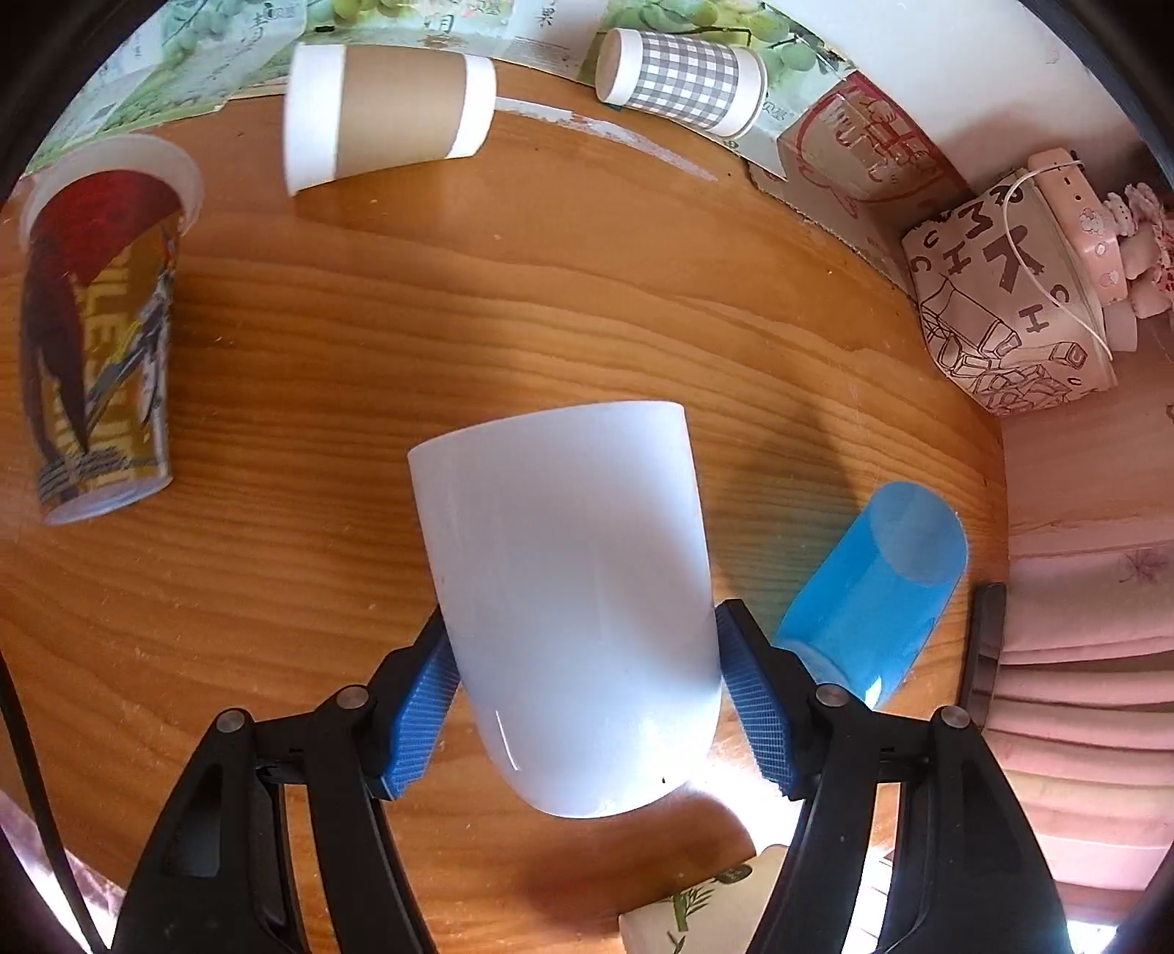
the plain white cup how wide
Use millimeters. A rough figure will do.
56 mm
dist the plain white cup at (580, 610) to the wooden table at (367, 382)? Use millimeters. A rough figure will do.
116 mm
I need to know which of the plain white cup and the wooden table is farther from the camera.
The wooden table
